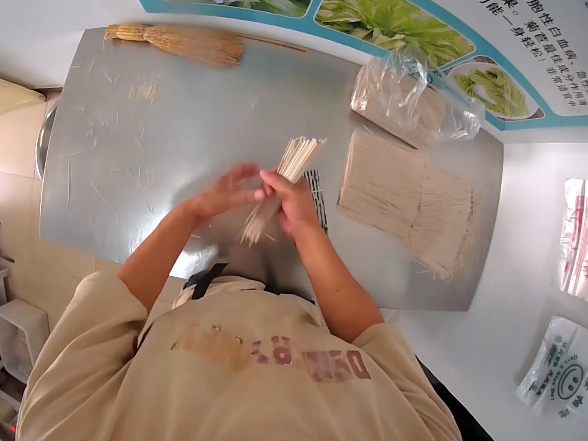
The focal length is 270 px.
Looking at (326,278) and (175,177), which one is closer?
(326,278)

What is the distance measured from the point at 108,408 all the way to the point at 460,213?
3.333 ft

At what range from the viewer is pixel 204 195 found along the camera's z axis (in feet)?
1.38

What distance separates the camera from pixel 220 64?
585 mm

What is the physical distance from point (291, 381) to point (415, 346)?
47.69 inches

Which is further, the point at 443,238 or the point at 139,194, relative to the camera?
the point at 443,238

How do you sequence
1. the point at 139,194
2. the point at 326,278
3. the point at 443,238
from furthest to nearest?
1. the point at 443,238
2. the point at 139,194
3. the point at 326,278

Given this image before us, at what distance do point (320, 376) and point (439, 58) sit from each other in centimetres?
70.7

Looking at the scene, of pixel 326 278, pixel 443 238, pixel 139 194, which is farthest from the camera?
pixel 443 238

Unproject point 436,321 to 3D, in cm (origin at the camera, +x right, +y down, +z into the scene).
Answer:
(66.6, 45.0, 104.8)

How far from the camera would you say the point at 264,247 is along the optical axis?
0.84 m

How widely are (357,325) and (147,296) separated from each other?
0.35 m

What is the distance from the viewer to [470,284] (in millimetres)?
897

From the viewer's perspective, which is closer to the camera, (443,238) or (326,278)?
(326,278)

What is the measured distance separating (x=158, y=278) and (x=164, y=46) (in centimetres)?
59.4

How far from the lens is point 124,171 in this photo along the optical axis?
0.60m

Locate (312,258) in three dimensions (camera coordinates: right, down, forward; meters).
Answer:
(0.032, 0.064, 0.450)

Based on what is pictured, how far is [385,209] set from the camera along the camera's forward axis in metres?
0.73

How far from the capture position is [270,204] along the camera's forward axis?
0.51 meters

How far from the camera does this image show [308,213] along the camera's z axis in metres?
0.46

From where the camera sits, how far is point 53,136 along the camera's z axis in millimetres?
531

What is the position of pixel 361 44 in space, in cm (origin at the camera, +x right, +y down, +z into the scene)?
(18.3, -43.3, 55.5)

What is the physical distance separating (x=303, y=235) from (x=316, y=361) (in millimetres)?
211
